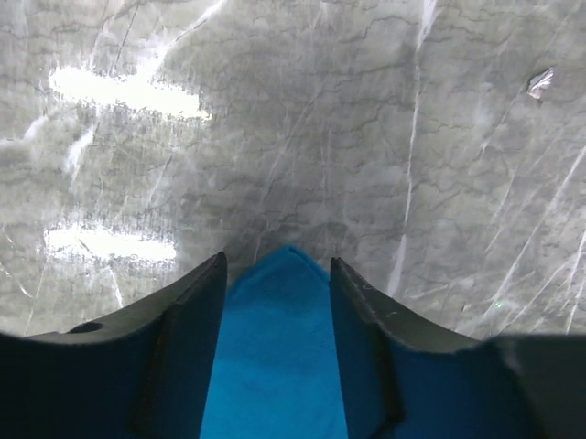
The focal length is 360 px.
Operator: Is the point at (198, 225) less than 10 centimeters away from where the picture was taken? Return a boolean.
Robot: false
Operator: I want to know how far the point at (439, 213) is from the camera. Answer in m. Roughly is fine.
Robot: That's 0.16 meters.
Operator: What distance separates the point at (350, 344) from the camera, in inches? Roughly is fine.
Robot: About 4 inches.
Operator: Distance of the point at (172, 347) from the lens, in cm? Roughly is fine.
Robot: Roughly 8 centimeters from the viewpoint.
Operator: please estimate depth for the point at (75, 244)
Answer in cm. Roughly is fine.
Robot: The point at (75, 244) sits about 14 centimeters away.
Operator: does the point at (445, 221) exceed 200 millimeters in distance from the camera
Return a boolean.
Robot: false
